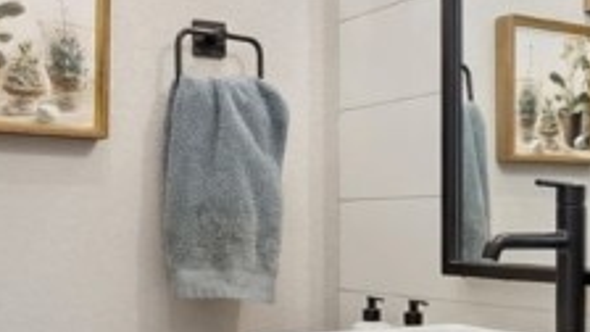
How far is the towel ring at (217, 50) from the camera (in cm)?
189.0
